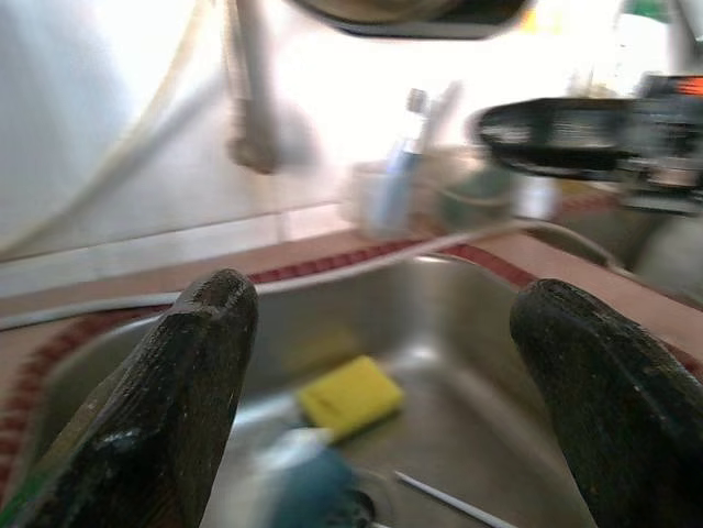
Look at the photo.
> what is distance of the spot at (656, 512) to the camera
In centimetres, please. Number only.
6.2
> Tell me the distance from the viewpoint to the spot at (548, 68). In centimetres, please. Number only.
48.1
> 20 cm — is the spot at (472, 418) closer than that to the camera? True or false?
False.
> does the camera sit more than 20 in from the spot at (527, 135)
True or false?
False.
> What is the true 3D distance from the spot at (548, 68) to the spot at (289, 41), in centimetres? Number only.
27.9
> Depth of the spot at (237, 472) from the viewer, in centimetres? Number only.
42.1
